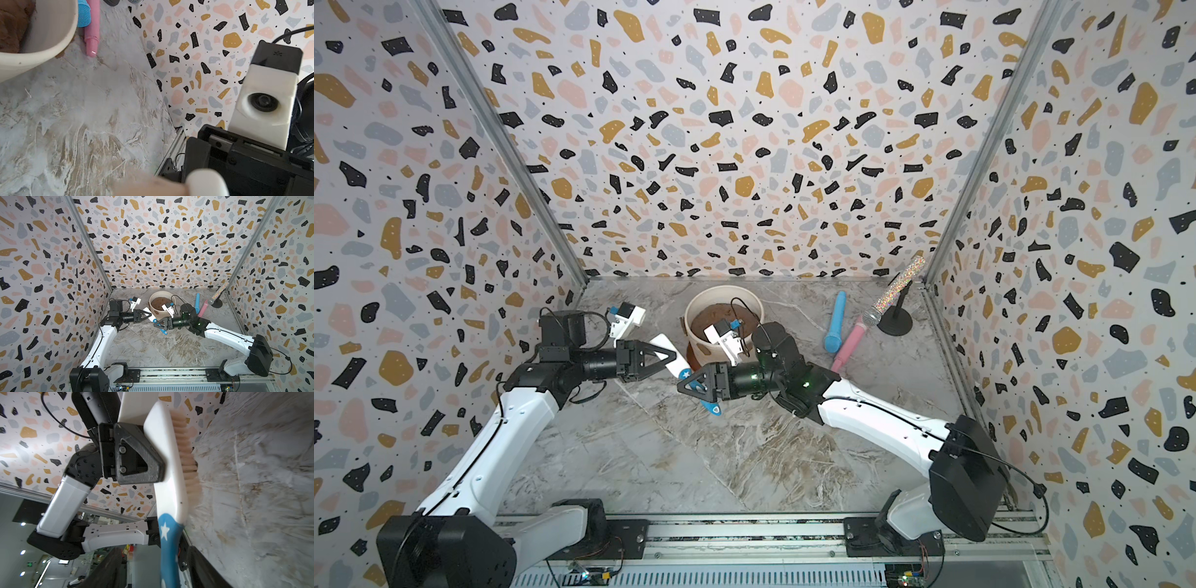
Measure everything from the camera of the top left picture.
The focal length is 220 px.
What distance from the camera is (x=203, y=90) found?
2.809 ft

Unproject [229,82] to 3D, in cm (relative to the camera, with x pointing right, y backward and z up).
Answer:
(28.5, -81.7, 5.4)

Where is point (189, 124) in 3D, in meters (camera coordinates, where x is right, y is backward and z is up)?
(0.144, -0.918, -0.108)

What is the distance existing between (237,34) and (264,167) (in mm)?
685

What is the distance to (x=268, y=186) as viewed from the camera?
0.172m

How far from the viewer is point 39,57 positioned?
0.623 ft

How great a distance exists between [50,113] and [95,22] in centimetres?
23.9

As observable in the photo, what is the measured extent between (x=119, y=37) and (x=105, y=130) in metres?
0.294

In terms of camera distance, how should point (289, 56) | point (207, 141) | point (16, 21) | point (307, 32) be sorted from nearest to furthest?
point (289, 56), point (207, 141), point (16, 21), point (307, 32)

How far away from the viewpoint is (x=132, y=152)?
558mm

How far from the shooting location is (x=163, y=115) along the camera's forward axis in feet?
2.544

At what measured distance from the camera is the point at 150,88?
74.7cm

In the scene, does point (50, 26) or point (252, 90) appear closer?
point (252, 90)

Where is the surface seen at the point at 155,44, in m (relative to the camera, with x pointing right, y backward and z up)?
(-0.001, -0.865, 0.196)

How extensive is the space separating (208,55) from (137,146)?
1.426ft

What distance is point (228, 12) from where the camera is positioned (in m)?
0.750

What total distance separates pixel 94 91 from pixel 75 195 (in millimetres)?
208

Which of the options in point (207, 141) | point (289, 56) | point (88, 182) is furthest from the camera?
point (88, 182)

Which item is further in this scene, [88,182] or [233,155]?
[88,182]

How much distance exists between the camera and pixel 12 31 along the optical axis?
0.253 m

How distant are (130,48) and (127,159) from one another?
1.092ft

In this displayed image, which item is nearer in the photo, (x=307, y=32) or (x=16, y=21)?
(x=16, y=21)

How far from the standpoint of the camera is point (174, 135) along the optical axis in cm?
81.2
